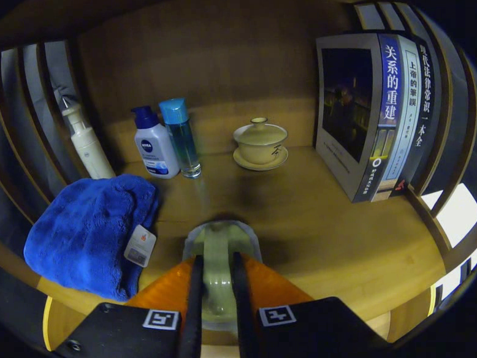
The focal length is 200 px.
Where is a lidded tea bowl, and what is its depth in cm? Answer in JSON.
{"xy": [260, 143], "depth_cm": 27.0}
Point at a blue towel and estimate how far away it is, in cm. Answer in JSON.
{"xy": [91, 233], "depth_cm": 15.9}
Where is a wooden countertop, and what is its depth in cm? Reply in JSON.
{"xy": [320, 225], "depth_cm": 20.6}
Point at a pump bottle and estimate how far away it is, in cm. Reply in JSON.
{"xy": [86, 141], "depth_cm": 27.7}
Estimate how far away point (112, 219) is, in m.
0.172
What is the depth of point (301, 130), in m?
0.345
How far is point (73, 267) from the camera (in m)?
0.135
